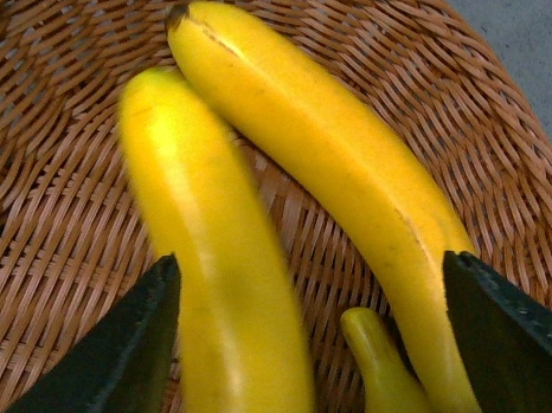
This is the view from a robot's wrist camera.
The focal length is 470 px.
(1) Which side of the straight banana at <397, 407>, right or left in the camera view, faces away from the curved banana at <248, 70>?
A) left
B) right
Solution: B)
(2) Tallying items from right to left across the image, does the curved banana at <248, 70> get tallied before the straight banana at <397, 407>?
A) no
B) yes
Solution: A)
